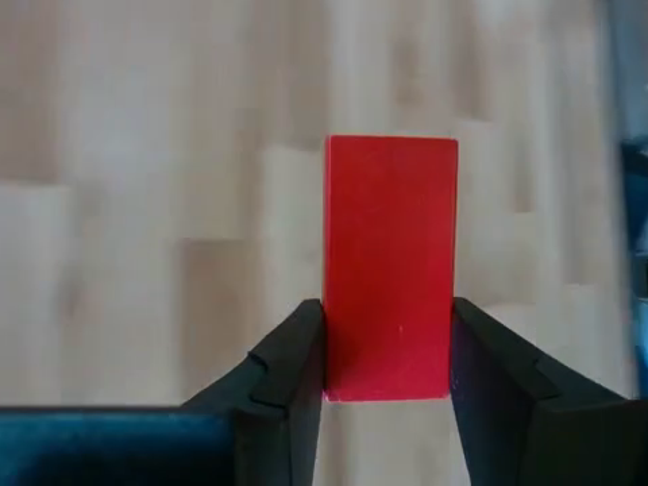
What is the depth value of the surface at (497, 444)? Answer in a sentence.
Measured from the camera, the surface at (497, 444) is 72 mm away.
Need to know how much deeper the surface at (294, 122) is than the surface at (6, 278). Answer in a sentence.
The distance from the camera to the surface at (294, 122) exceeds that to the surface at (6, 278) by 68 mm.
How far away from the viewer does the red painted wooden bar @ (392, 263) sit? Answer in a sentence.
Seen from the camera, the red painted wooden bar @ (392, 263) lies at a depth of 95 mm.
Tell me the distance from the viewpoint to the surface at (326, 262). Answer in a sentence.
The depth of the surface at (326, 262) is 95 mm.
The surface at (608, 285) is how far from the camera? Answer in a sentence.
Looking through the camera, the surface at (608, 285) is about 378 mm away.
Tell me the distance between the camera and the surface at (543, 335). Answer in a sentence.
The range from the camera to the surface at (543, 335) is 323 mm.
